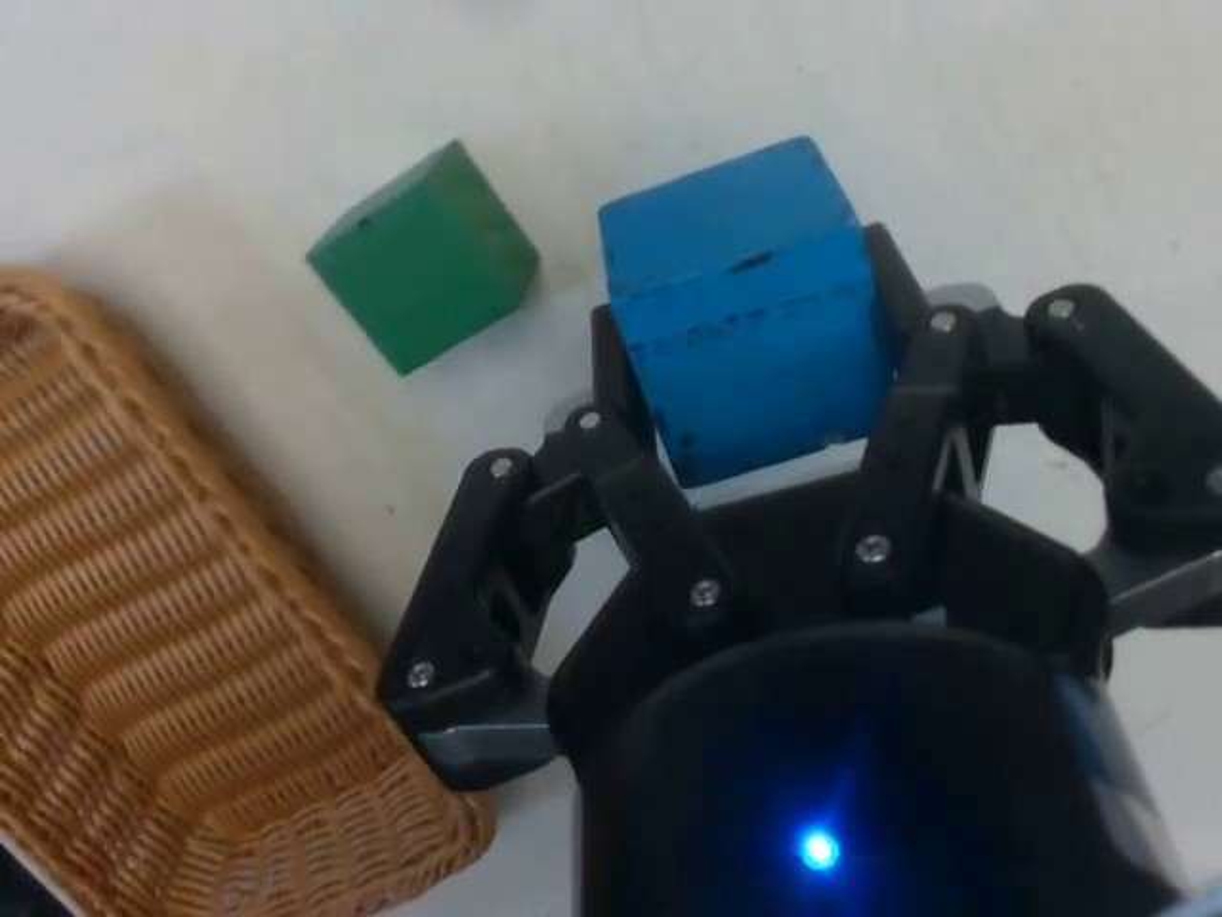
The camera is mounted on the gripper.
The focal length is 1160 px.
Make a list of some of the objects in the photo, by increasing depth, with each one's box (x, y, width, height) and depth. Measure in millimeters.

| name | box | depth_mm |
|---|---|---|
| green cube | [307, 141, 231, 233] | 361 |
| brown wicker basket | [0, 269, 493, 648] | 513 |

